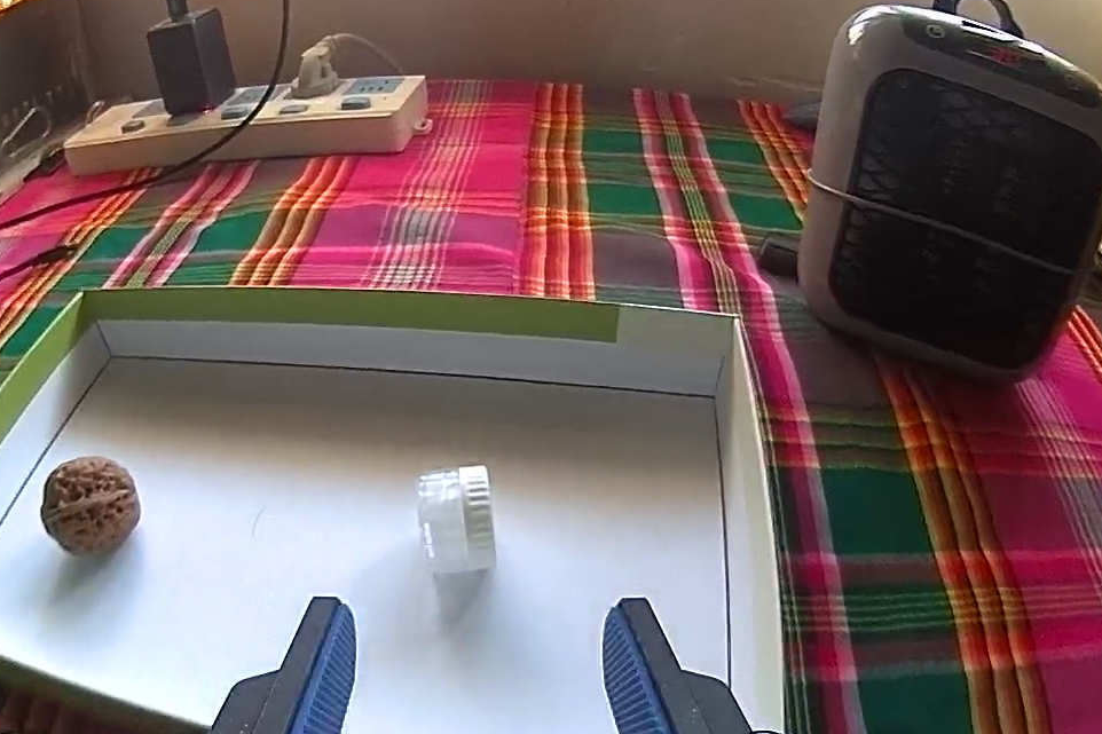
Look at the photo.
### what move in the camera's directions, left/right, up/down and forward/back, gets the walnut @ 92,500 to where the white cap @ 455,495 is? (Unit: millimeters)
right 108 / up 4 / back 11

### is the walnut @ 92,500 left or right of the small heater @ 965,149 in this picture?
left

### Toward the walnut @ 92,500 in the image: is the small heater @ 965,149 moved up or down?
down

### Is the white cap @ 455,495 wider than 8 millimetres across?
Yes.

